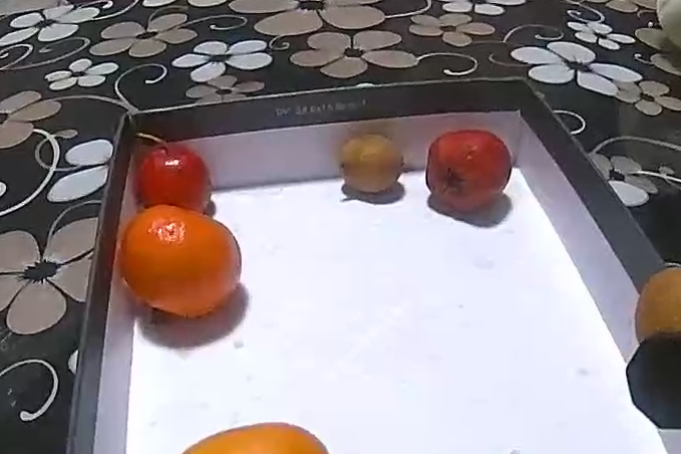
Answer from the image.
With left and right reversed by mistake, which of the orange fruit near (x=179, y=258) or the small brown fruit near (x=680, y=299) would be picked as 'the one on the right'?
=> The orange fruit.
If the arm picks up objects in order from the right of the image to the left, which does it grab first, the orange fruit near (x=179, y=258) or the small brown fruit near (x=680, y=299)?
=> The small brown fruit.
In a depth map where nearer surfaces are rendered brighter, which of the small brown fruit near (x=680, y=299) or the orange fruit near (x=179, y=258) would appear darker?
=> The orange fruit.
A laser rangefinder at the camera fires one pulse that strikes both the orange fruit near (x=179, y=258) and the small brown fruit near (x=680, y=299). Does the reflection off the orange fruit near (x=179, y=258) come back earlier?
=> No.
